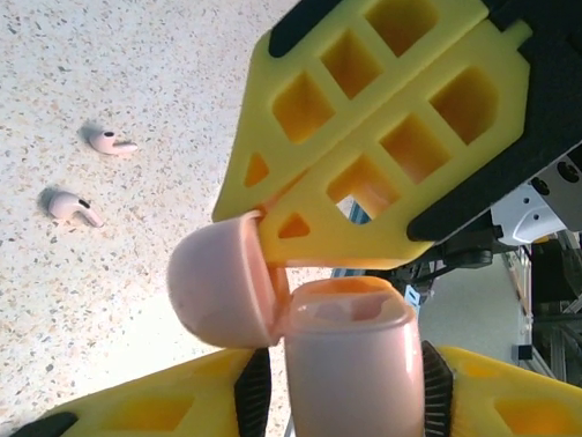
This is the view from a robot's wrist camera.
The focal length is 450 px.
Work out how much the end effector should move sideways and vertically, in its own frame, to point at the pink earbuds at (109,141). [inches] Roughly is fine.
Left 6 inches, down 1 inch.
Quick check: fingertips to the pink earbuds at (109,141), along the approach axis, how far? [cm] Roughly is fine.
20 centimetres.
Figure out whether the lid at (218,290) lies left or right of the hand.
Left.
